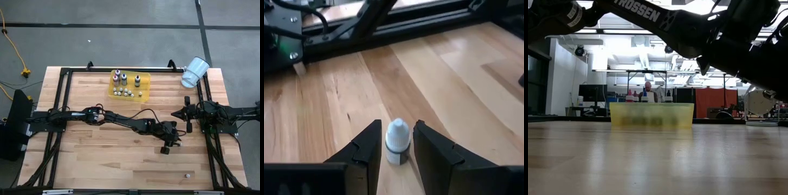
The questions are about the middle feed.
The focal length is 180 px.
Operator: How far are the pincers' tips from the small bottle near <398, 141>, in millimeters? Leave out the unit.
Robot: 12
